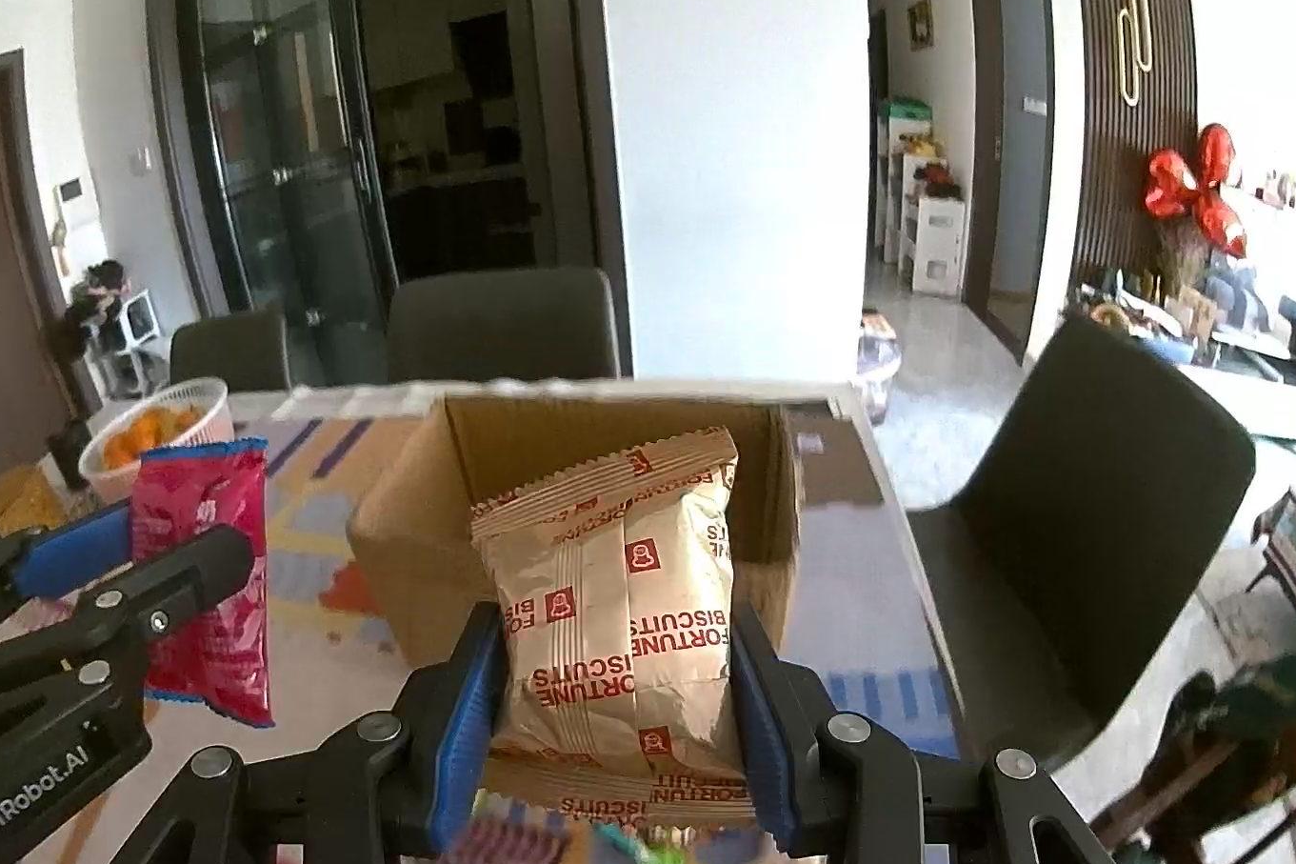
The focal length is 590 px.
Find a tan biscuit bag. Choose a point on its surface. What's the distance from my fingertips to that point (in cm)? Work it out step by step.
Where the fingertips would meet: at (617, 619), depth ≈ 12.9 cm
Tan biscuit bag: at (606, 560), depth ≈ 11.0 cm
Forward = object depth − fingertip depth = 11.0 − 12.9 = -1.9 cm
Right of the fingertips ≈ -0.2 cm
Down from the fingertips ≈ -1.7 cm
Straight-line distance = √(forward² + right² + down²) = √((-1.9)² + (-0.2)² + (-1.7)²) = 2.6 cm
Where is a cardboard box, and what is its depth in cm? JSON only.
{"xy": [473, 449], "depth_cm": 41.7}
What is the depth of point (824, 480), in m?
0.530
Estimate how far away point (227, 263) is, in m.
1.675
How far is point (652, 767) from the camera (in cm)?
9.3
